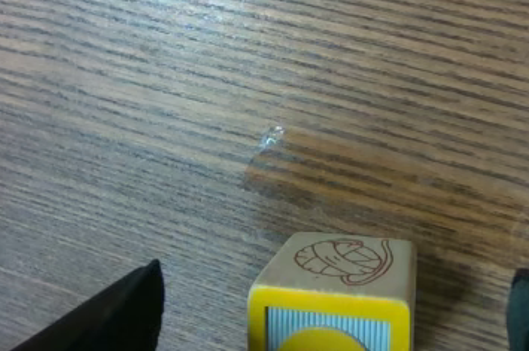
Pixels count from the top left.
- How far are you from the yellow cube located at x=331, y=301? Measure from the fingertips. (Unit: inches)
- 0.5 inches
